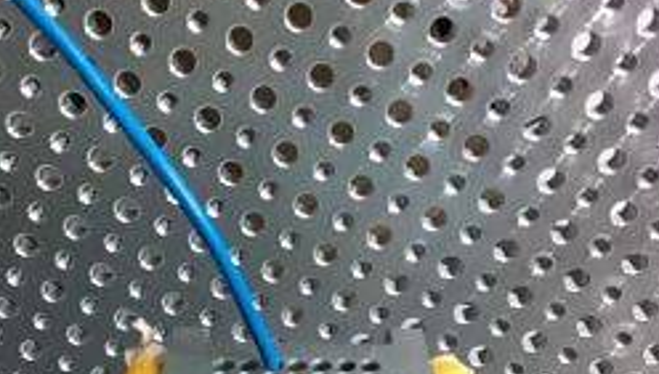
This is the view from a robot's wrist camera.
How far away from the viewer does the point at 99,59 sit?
260 millimetres
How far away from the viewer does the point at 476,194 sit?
277 millimetres
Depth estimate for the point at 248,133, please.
274 millimetres
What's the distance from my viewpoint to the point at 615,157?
279 millimetres
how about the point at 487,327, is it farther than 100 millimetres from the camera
yes
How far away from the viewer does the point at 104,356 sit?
299 millimetres
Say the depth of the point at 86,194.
278 millimetres
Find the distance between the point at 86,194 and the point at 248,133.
62 millimetres
